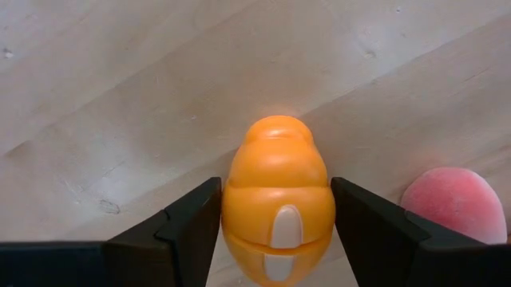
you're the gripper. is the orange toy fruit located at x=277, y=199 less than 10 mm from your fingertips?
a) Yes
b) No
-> b
